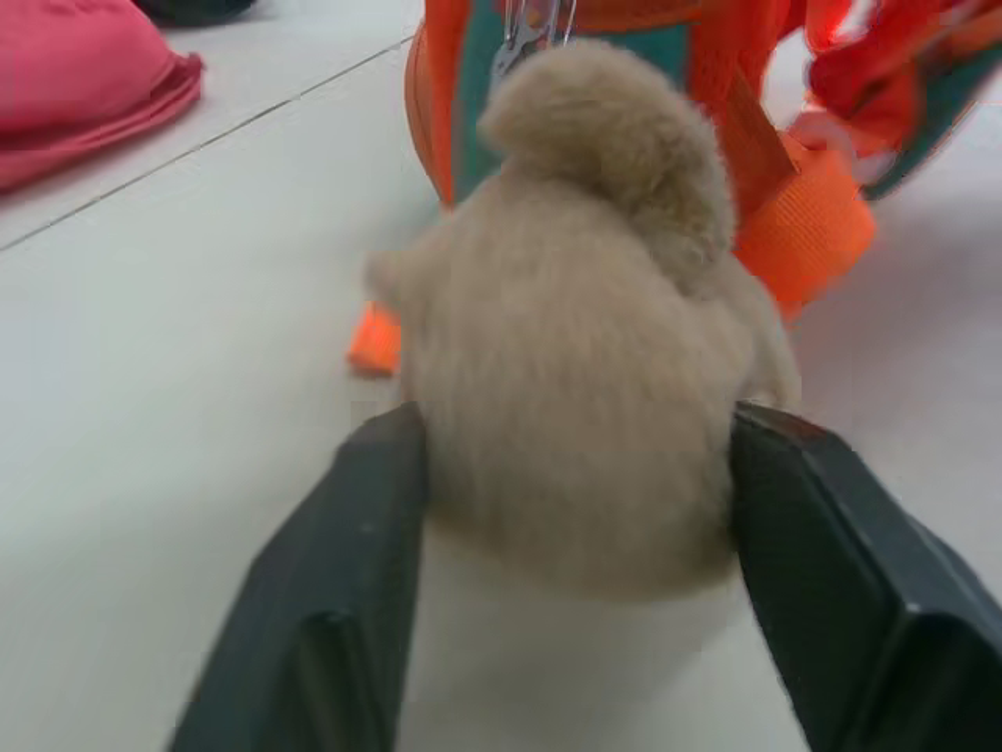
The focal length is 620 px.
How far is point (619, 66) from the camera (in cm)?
8.9
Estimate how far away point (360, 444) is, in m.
0.081
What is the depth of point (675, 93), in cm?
9.1
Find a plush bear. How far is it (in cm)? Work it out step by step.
Location: (587, 328)
Endpoints: (507, 74), (661, 595)
Span in pixels = √((661 − 507)² + (595 − 74)²) = 543 px
Real span ≈ 7.9 cm
Depth = focal length × real span ÷ span in pixels = 620 × 7.9 ÷ 543 = 9.0 cm
